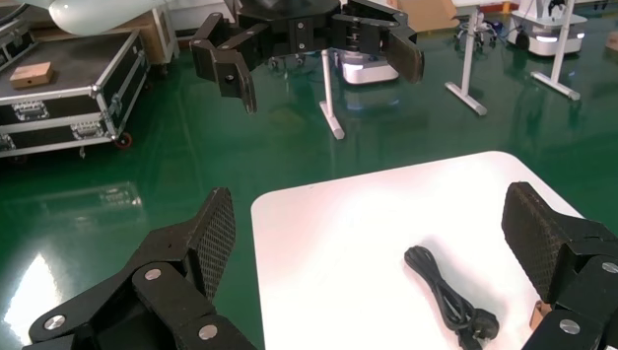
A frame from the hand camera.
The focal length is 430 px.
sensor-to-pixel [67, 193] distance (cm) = 229
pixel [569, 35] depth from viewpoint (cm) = 336
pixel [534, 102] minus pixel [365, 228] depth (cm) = 202
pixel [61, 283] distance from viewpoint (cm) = 175
